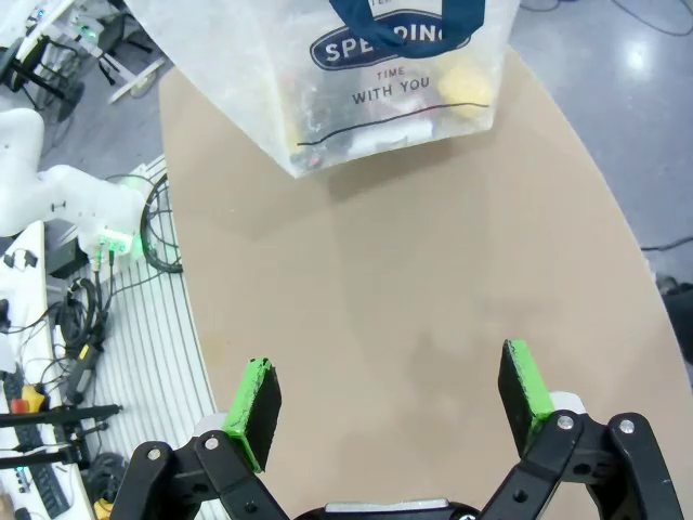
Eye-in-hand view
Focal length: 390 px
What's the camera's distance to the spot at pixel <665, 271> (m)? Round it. Depth: 0.90 m.
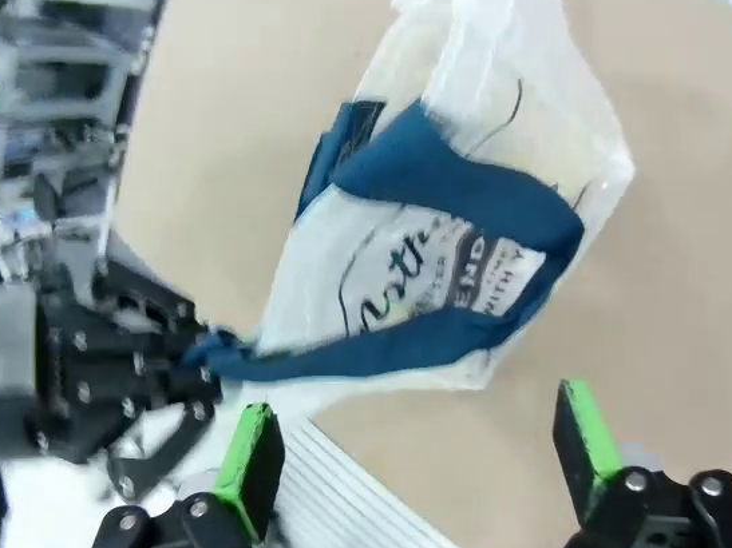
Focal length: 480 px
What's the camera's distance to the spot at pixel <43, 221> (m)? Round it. Depth: 2.13 m.
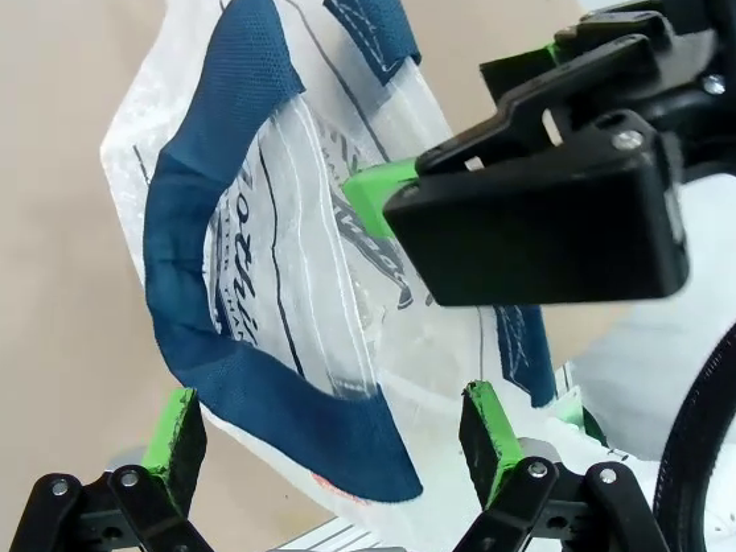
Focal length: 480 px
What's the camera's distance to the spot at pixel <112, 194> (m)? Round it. Depth: 0.33 m.
